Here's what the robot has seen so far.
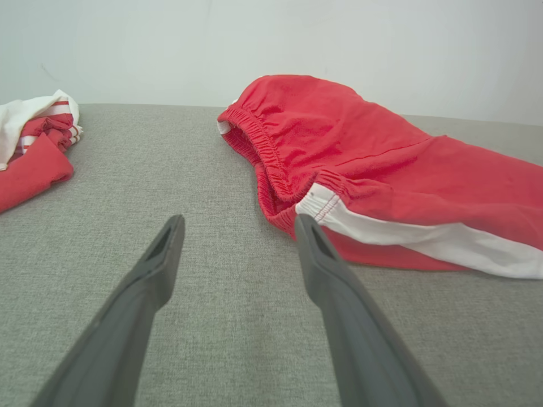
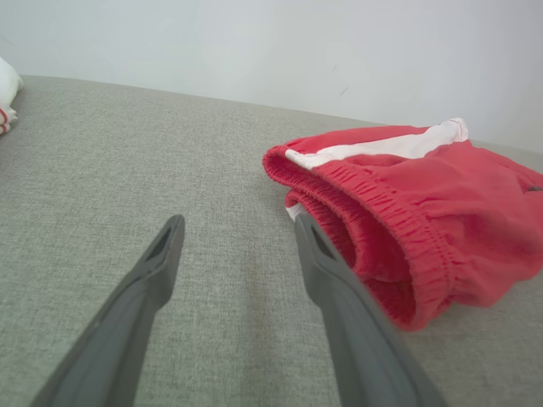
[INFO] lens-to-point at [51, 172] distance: 175 mm.
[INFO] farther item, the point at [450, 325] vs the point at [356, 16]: The point at [356, 16].
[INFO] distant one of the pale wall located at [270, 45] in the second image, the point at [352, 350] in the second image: The pale wall located at [270, 45] in the second image.
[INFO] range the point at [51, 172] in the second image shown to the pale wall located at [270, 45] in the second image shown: 420 mm.
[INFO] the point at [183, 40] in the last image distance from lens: 449 mm.
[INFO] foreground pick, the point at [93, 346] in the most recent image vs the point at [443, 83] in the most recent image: The point at [93, 346] in the most recent image.
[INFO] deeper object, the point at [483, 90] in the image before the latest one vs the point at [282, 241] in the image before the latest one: The point at [483, 90] in the image before the latest one.
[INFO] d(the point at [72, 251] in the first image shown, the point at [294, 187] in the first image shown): 180 mm.
